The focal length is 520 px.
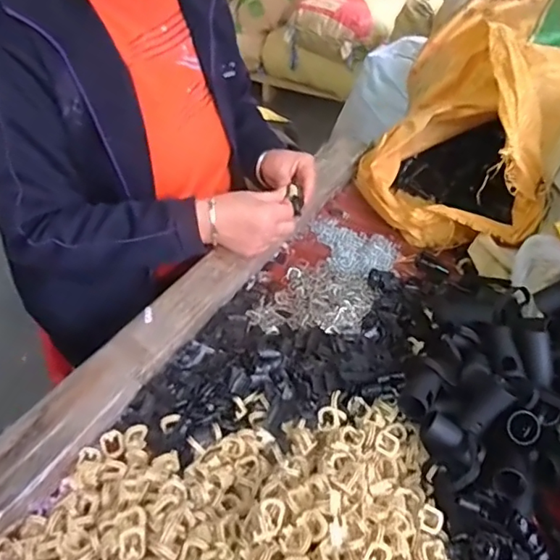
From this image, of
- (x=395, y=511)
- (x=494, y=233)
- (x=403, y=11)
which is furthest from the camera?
(x=403, y=11)

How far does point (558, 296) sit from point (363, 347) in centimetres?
23.0

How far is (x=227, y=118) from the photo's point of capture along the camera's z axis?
83.4 cm

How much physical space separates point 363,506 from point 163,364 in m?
0.278

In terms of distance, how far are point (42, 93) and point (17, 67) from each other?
0.038 metres

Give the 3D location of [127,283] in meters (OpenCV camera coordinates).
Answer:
(-0.216, 0.003, 0.775)

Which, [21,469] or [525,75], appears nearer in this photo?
[21,469]

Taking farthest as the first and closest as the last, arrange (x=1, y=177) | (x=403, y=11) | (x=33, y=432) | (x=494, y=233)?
(x=403, y=11) → (x=494, y=233) → (x=1, y=177) → (x=33, y=432)

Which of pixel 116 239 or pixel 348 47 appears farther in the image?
pixel 348 47

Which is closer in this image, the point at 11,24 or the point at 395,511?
the point at 395,511

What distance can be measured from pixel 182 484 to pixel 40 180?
1.291ft

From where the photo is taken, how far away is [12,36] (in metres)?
0.564

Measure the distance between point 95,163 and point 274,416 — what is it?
0.390 metres

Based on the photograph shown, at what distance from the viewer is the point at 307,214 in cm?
84.1

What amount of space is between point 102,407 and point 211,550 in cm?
19.9

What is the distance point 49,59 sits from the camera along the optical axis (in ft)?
1.943

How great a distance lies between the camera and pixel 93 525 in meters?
0.507

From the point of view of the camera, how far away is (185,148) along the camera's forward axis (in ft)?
2.503

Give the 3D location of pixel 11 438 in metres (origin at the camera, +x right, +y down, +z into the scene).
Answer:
(-0.262, 0.154, 0.555)

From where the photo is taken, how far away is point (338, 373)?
0.587m

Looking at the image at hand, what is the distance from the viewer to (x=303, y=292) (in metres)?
0.743

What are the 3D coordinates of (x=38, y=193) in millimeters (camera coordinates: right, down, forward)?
(-291, -107, 662)

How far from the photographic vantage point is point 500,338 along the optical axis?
1.830 ft
